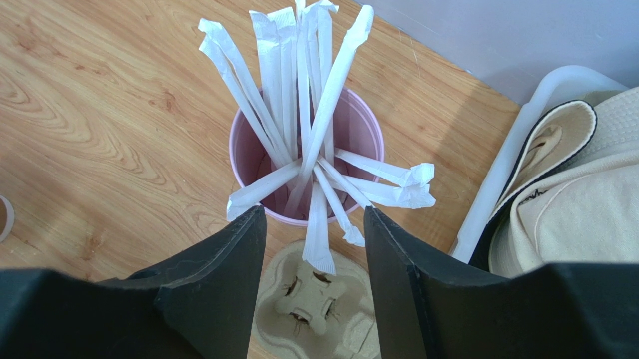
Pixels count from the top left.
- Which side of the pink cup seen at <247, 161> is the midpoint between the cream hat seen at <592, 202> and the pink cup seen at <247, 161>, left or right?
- Right.
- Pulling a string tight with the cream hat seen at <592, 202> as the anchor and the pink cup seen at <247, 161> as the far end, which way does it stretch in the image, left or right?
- Left.
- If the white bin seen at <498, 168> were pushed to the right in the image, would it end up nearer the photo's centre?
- No.
